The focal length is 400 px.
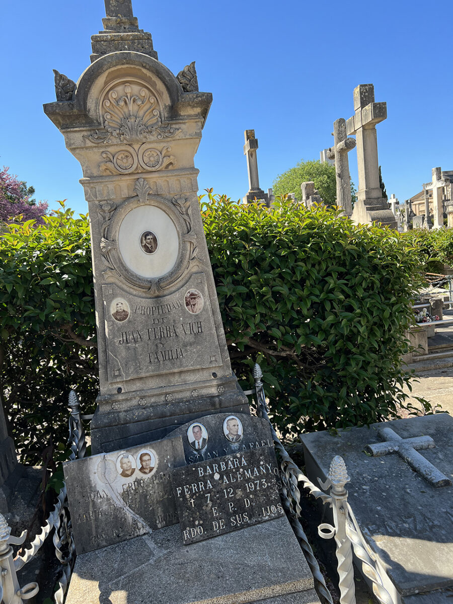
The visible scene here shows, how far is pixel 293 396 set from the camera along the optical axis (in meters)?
3.64

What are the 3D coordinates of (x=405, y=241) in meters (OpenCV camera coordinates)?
(1.75, -0.59, 3.92)

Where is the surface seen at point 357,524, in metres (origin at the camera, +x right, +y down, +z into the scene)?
(0.72, 1.23, 2.21)

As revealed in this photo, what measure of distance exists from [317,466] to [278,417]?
774 millimetres

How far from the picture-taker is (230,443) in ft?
8.92

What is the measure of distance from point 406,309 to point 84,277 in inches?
116

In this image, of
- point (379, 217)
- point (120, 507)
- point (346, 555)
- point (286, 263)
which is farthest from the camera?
point (379, 217)

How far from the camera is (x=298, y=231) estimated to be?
3.61 metres

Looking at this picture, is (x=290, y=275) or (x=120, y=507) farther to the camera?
(x=290, y=275)

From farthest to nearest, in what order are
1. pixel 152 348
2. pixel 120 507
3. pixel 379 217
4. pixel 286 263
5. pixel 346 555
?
pixel 379 217, pixel 286 263, pixel 152 348, pixel 120 507, pixel 346 555

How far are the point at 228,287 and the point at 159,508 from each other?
5.63 feet

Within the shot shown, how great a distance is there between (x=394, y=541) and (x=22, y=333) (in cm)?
341

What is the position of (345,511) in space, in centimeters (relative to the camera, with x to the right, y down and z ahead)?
(59, 103, 197)

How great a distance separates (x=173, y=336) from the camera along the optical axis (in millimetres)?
2986

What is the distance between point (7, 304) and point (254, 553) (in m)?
2.60

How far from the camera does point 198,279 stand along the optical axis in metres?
3.04

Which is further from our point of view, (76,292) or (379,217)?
(379,217)

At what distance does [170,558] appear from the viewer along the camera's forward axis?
89.4 inches

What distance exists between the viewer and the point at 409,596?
1968 mm

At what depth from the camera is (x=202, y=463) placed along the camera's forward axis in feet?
8.07

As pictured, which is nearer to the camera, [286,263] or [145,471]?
[145,471]

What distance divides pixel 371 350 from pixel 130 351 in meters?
2.23

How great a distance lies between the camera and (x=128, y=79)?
280 cm
